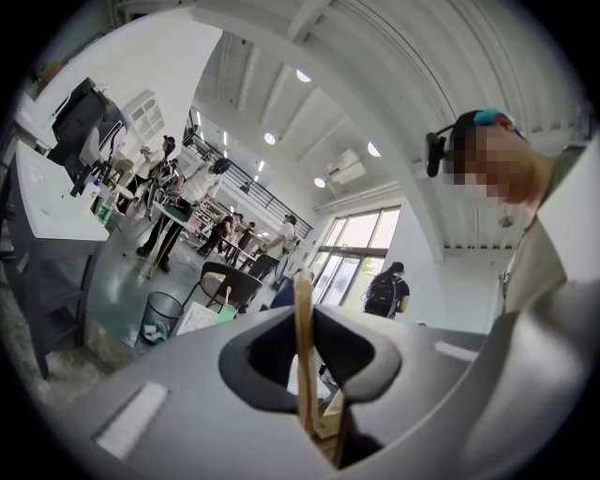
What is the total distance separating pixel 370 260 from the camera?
3.81 m

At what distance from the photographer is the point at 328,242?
605.9 cm

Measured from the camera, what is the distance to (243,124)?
5066 mm

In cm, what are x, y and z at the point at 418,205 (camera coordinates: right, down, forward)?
(149.6, -43.3, 150.3)

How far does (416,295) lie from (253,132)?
8.00 metres

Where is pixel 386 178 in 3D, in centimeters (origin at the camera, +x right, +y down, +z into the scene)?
(301.7, -218.4, 442.4)

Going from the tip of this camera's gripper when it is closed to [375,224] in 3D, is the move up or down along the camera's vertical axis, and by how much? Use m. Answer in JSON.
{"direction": "up", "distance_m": 0.541}

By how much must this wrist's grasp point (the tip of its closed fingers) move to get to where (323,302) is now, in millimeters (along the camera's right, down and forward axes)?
(663, 1958, 4131)

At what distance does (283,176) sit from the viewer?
626.9 cm

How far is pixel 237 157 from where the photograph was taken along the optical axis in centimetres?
644.9

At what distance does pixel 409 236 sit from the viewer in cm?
287.8

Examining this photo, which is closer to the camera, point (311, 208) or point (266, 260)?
point (266, 260)

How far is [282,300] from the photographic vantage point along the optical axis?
123.2cm

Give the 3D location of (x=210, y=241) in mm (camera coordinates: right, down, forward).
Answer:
(-2443, 59, 3359)

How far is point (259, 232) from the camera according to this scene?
21.628 ft

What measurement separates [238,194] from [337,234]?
175.17 inches

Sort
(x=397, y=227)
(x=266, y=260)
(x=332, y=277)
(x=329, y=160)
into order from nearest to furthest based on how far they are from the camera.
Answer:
(x=266, y=260) → (x=397, y=227) → (x=332, y=277) → (x=329, y=160)

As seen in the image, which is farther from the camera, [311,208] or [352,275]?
[311,208]

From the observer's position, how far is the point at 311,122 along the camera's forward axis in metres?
4.30

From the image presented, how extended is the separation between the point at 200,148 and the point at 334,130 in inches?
224.72

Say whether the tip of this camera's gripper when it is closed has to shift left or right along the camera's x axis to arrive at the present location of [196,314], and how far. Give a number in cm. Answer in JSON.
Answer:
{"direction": "left", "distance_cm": 38.9}

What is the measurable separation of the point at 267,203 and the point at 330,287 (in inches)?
173.74

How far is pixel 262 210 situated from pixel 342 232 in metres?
3.49

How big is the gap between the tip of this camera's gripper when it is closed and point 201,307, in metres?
0.69

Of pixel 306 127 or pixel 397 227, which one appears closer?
pixel 397 227

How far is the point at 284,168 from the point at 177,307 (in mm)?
6716

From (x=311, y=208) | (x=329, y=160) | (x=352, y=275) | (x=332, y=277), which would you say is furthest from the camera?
(x=311, y=208)
